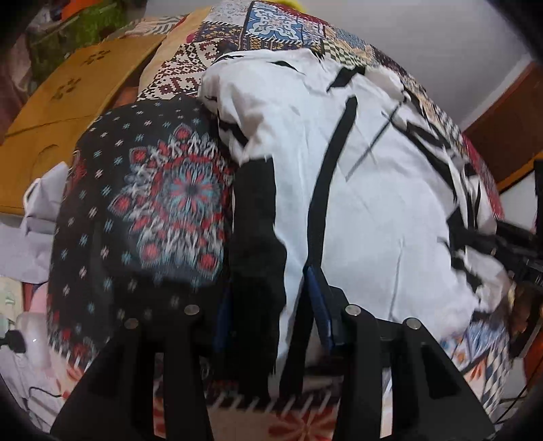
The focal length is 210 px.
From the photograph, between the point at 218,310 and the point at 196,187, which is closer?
the point at 218,310

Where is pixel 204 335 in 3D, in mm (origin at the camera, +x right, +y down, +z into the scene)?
(-25, 42, 64)

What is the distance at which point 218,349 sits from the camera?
2.37 inches

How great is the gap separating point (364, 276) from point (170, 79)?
0.294 meters

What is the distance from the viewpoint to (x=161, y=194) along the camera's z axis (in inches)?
4.63

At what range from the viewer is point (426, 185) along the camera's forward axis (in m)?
0.131

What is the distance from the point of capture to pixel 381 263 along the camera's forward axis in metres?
0.112

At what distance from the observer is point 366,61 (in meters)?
0.402

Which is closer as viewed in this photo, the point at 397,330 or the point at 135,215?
the point at 397,330

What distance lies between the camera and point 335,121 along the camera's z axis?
13.9 centimetres

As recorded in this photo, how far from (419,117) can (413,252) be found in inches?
4.95

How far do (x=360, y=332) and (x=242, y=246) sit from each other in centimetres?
6.5

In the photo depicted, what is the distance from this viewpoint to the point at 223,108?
0.119 m

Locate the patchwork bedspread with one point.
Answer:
(281, 24)

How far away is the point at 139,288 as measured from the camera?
0.321 ft

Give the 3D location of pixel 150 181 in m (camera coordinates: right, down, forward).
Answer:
(-0.078, -0.024, 0.117)

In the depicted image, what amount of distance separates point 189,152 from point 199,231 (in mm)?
57

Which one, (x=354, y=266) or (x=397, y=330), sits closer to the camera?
(x=397, y=330)
